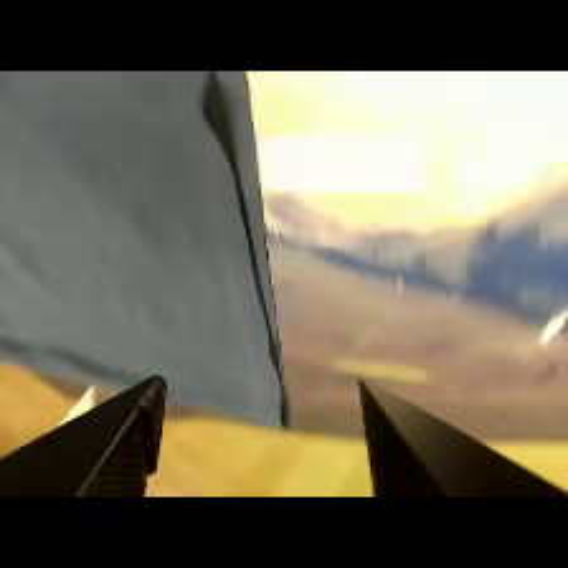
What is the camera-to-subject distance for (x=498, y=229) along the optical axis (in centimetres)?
25.0

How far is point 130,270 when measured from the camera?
364mm

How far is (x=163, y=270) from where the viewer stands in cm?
35.2

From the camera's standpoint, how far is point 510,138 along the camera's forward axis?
0.24 metres

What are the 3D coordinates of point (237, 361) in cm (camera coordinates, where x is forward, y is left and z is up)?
(35.8, 0.6, -2.8)

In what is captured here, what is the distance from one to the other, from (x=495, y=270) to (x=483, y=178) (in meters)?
0.04

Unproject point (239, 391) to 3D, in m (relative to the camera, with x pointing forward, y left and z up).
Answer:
(0.369, 0.004, -0.049)

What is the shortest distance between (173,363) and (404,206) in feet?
0.62

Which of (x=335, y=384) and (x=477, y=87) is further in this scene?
(x=335, y=384)

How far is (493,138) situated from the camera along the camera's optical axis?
0.786 feet

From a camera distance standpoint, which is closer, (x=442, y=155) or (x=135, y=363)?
(x=442, y=155)

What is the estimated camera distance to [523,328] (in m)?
0.26

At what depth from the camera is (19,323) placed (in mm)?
434

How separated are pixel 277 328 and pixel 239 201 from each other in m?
0.08

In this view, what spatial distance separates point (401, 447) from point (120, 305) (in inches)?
11.15

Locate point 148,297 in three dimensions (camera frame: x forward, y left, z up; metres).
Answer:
(0.368, 0.062, 0.011)

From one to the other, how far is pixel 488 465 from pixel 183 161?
24.0 centimetres

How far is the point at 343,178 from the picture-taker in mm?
274

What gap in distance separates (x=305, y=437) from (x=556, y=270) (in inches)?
6.86

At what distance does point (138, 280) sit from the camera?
1.200 feet
